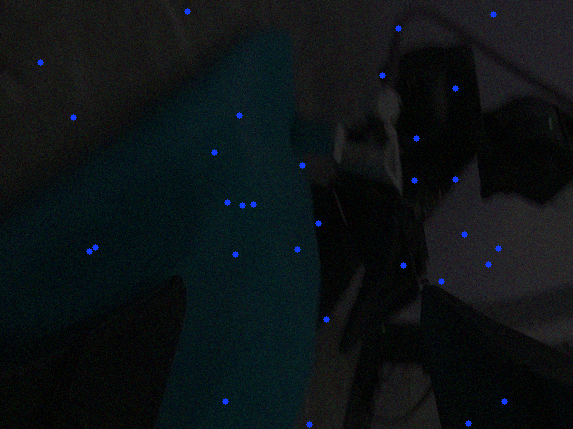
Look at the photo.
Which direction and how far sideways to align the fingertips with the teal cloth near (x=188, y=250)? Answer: 0.046 m left.
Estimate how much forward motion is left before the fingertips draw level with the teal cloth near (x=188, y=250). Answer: Roughly 0.024 m.
